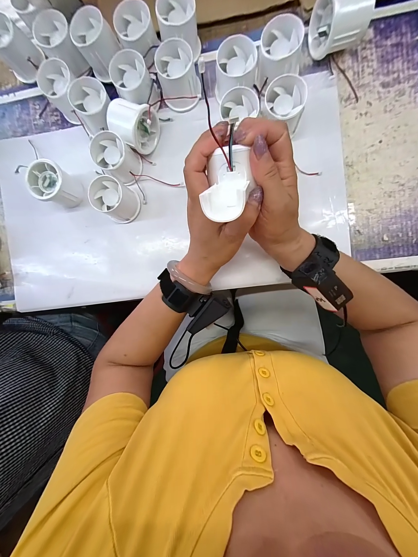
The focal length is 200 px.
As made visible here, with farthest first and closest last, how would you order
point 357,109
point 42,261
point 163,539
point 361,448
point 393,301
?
1. point 42,261
2. point 357,109
3. point 393,301
4. point 361,448
5. point 163,539

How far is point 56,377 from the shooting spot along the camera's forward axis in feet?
1.416

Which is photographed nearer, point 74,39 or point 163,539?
point 163,539

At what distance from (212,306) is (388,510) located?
0.211 m

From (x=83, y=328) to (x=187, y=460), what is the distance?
0.515 m

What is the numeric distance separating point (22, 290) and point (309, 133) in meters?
0.536

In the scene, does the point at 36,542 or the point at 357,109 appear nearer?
the point at 36,542

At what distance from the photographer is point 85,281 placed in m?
0.340

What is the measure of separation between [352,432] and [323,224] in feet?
0.828

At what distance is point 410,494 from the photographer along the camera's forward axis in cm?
13.4

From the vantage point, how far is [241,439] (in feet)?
0.579

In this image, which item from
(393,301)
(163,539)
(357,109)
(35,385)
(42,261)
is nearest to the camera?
(163,539)

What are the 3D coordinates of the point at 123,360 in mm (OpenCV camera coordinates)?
(-117, 113, 272)

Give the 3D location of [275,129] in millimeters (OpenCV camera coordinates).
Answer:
(57, -127, 169)

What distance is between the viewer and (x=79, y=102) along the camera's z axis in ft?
0.901

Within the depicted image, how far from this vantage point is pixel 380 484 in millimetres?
140

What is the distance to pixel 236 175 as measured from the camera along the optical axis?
18.6cm

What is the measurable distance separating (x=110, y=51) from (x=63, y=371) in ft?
1.934

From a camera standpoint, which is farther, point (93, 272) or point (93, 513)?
point (93, 272)

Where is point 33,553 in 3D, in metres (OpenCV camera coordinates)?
(-0.115, 0.180, 0.129)

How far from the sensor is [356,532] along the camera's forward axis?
12.5 cm

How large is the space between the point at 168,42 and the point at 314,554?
1.673ft

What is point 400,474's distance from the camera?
144 millimetres
